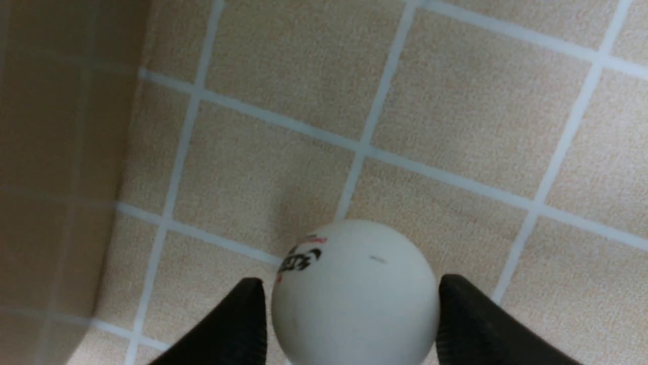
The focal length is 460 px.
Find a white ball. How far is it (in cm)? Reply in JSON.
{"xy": [356, 293], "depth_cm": 9.3}
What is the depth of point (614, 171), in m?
0.115
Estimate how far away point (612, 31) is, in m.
0.109
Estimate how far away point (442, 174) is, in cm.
12.1
